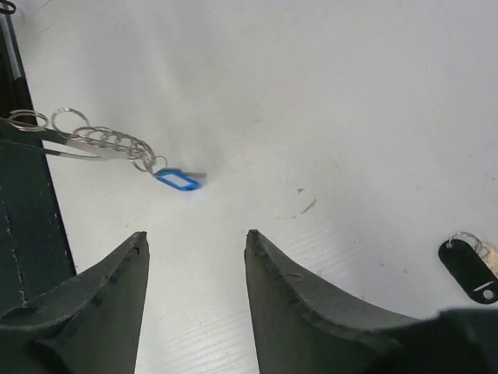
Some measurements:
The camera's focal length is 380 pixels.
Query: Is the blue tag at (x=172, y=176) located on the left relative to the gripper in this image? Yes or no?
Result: yes
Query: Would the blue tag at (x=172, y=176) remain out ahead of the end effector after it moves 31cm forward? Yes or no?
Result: no
